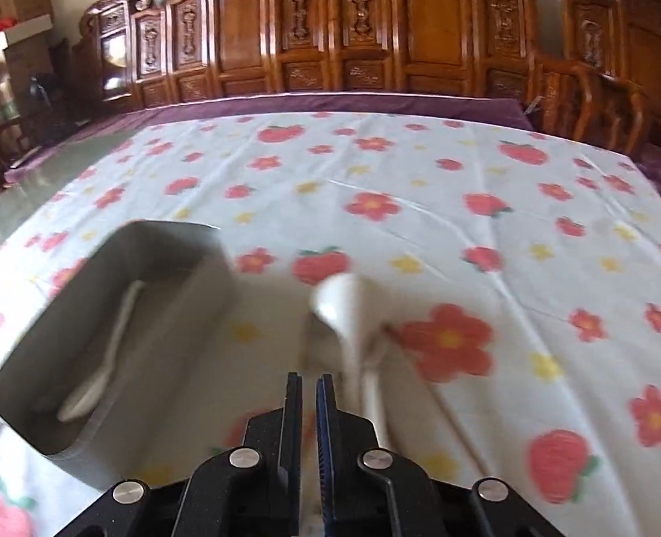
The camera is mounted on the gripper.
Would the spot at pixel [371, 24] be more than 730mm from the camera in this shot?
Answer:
yes
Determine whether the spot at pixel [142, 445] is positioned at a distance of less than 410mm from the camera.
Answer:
yes
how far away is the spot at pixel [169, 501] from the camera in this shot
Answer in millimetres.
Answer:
65
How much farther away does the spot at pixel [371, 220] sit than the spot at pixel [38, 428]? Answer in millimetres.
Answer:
171
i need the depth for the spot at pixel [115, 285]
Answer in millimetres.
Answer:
300
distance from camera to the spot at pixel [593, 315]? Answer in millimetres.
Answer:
251
